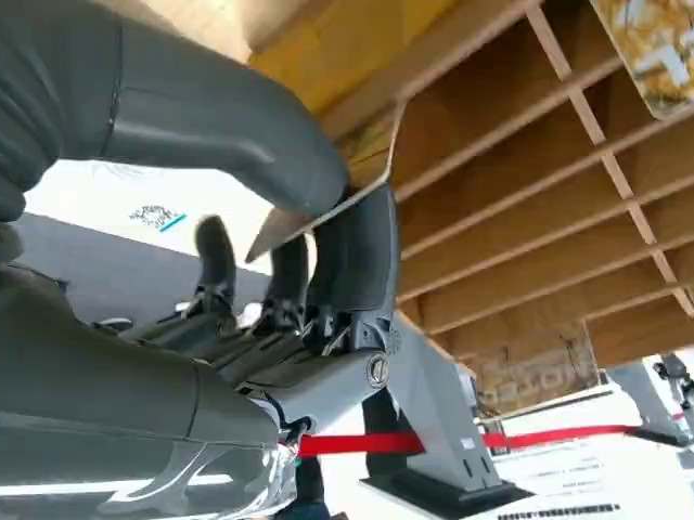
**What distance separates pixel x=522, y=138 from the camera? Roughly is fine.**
roughly 7 in

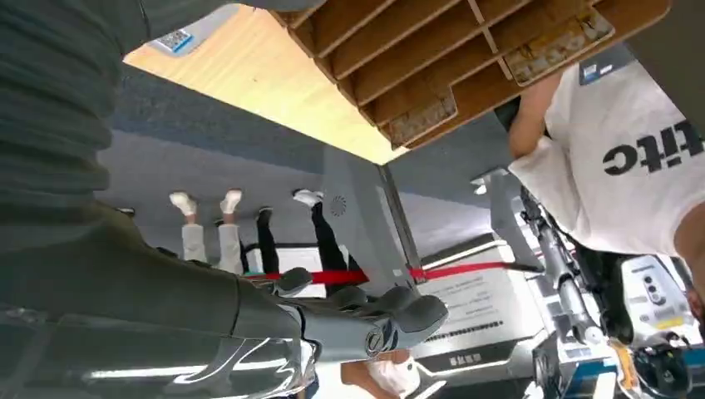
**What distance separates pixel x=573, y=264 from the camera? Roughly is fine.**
roughly 71 in

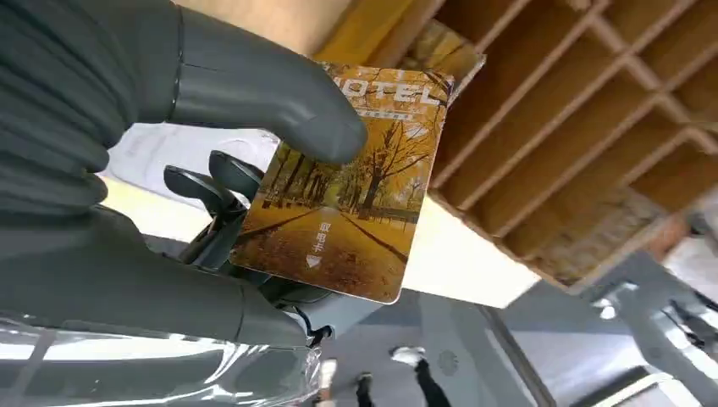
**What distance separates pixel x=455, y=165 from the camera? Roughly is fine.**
roughly 7 in

